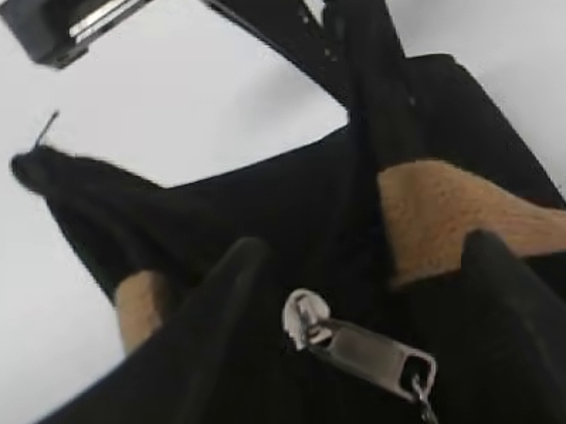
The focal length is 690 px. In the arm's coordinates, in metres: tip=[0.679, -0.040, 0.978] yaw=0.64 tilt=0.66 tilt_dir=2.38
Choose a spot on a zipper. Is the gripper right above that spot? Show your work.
Zipper: pixel (400, 369)
Spot straight below the gripper: (371, 295)
Gap right in the image: about 0.005 m
Gap up in the image: about -0.013 m
Image right, in the arm's axes = (cos(yaw), sin(yaw)) = (cos(0.64), sin(0.64)) = (0.802, 0.597)
Image up, in the arm's axes = (-sin(yaw), cos(yaw)) = (-0.597, 0.802)
Move = gap right * image right + gap up * image up = 0.005 * (0.802, 0.597) + (-0.013) * (-0.597, 0.802) = (0.012, -0.007) m
New position = tip + move = (0.679, -0.040) + (0.012, -0.007) = (0.691, -0.047) m
Length of the move = sqrt(0.012^2 + (-0.007)^2) = 0.014 m
Lined up (within 0.02 m)? 0.014 < 0.02, so yes
